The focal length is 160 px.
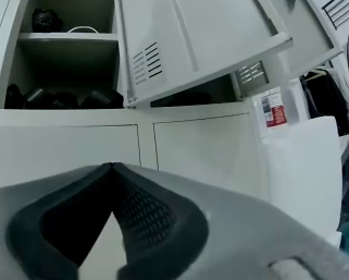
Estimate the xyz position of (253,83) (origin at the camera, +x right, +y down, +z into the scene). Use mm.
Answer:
(191, -118, 382)

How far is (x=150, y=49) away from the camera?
0.828ft

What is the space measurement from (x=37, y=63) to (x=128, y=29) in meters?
0.32

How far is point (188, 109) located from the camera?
34.0 cm

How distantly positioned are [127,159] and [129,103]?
0.318 feet

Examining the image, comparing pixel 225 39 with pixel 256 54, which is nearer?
pixel 256 54

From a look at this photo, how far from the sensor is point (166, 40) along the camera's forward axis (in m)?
0.23

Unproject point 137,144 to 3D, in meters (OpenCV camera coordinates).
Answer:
(-0.061, 0.009, 0.284)

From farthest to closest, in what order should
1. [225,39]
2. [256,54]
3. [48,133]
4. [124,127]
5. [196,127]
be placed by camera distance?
[196,127] → [124,127] → [48,133] → [225,39] → [256,54]

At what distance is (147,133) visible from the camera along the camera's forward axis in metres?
0.29

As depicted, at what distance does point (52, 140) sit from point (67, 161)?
0.04 m

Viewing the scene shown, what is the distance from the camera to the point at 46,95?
0.25 metres

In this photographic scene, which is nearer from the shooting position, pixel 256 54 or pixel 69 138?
pixel 256 54

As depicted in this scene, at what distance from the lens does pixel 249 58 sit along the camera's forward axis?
0.534 feet

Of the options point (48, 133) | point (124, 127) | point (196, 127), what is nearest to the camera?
point (48, 133)

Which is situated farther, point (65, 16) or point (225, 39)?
point (65, 16)

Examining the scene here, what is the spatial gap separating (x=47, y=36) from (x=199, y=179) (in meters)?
0.46

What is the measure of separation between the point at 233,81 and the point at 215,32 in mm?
253

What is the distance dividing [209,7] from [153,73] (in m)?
0.13

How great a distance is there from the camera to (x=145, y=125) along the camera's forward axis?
0.963ft

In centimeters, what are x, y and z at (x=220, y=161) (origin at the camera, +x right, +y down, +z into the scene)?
(9.4, 4.6, 36.8)

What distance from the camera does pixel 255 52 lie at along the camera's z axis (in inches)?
6.18

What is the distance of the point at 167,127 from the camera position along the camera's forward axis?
315mm
